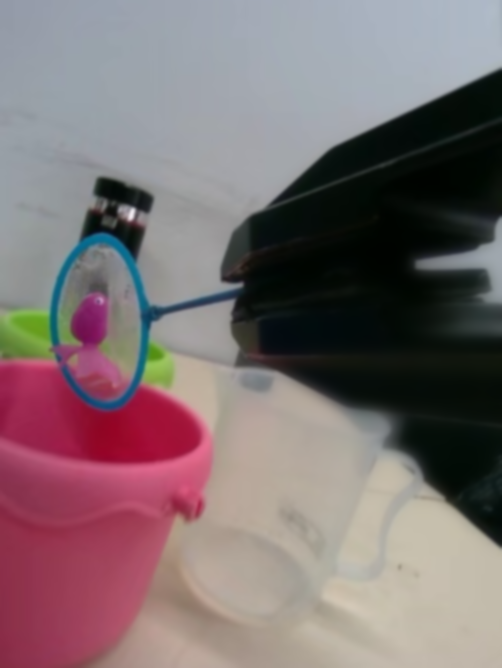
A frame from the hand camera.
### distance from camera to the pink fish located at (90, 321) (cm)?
18.3 centimetres.

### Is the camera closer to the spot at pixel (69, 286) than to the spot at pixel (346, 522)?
Yes.

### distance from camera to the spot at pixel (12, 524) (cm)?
13.1 centimetres.

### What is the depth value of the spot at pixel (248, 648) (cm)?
20.2 centimetres.

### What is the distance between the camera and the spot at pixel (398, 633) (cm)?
24.5 centimetres.

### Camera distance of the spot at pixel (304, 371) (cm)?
6.8 centimetres.

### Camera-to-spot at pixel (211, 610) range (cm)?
21.7 centimetres.

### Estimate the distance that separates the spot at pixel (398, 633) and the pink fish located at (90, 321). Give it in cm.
23.1 centimetres.

